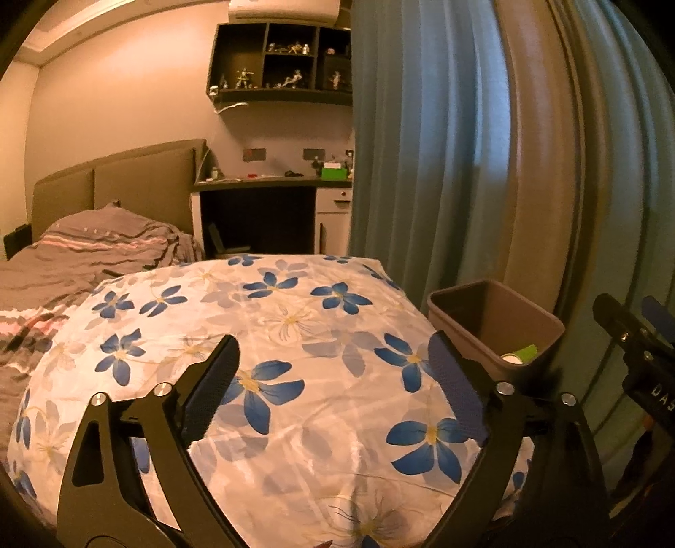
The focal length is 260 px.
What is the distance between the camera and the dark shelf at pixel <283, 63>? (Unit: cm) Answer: 135.1
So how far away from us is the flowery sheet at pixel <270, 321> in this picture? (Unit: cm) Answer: 35.4
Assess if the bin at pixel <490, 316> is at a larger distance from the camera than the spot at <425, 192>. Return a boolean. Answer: False
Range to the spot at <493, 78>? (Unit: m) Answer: 0.476
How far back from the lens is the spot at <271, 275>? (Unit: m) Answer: 0.503
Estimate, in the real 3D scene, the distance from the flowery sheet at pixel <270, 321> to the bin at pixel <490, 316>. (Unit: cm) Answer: 48.9
